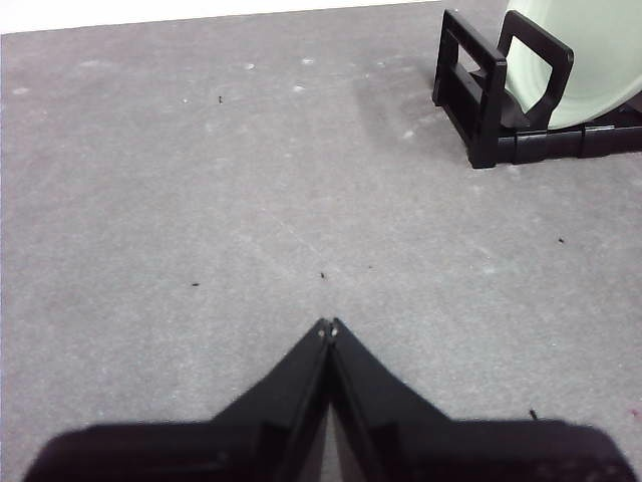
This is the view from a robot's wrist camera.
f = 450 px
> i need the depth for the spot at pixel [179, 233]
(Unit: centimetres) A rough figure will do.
29 cm
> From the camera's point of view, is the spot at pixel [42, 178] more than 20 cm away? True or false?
True
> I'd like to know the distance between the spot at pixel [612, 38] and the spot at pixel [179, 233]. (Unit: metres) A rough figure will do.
0.33 m
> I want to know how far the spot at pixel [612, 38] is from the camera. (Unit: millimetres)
321 mm
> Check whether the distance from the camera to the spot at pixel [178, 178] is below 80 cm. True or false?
True
